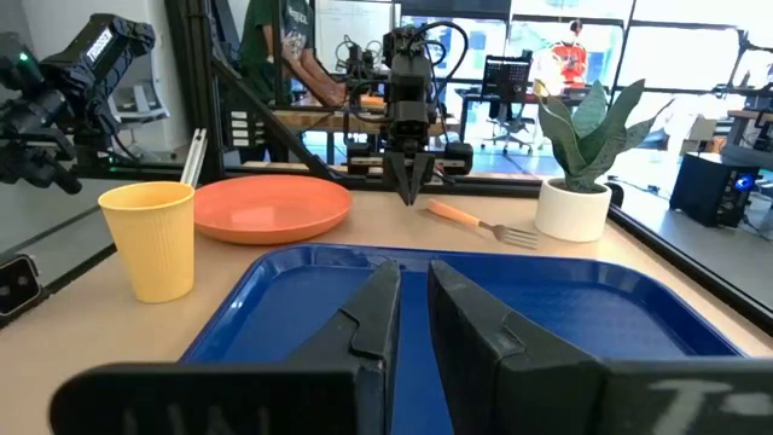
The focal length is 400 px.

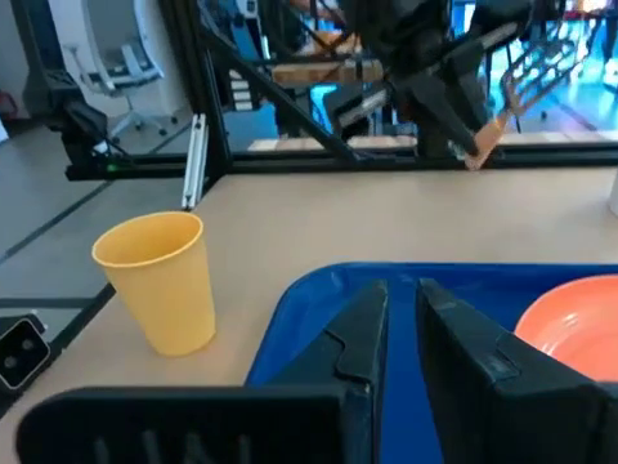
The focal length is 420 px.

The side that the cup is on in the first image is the left.
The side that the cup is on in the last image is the left.
